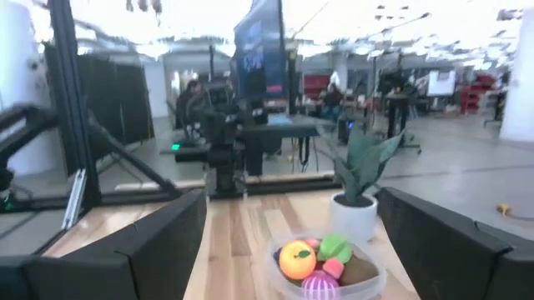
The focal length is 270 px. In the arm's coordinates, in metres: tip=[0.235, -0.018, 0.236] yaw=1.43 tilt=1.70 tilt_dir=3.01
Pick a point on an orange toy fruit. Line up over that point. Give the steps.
Orange toy fruit: pixel (297, 258)
Spot straight below the gripper: below the image
Error right in the image ~ 0.036 m
Error up in the image ~ 0.231 m
Image right, in the arm's axes = (cos(yaw), sin(yaw)) = (cos(1.43), sin(1.43)) = (0.140, 0.990)
Image up, in the arm's axes = (-sin(yaw), cos(yaw)) = (-0.990, 0.140)
Move = error right * image right + error up * image up = 0.036 * (0.140, 0.990) + 0.231 * (-0.990, 0.140) = (-0.224, 0.068) m
Goal = tip + move = (0.235, -0.018) + (-0.224, 0.068) = (0.011, 0.050) m
Distance to move = sqrt((-0.224)**2 + 0.068**2) = 0.234 m
Already lined up (within 0.02 m)? 0.234 >= 0.02, so no
